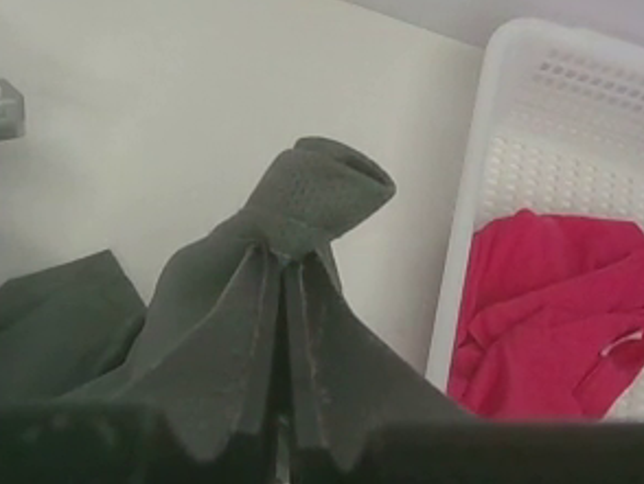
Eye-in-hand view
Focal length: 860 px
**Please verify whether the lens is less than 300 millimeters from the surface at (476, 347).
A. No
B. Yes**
A.

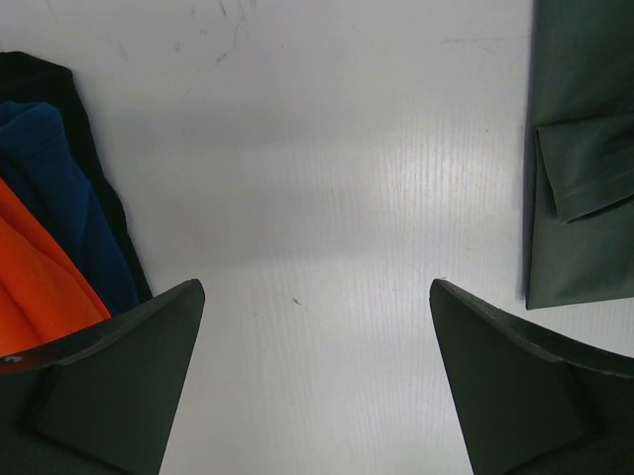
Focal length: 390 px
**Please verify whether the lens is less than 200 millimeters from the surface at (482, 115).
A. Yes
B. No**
B.

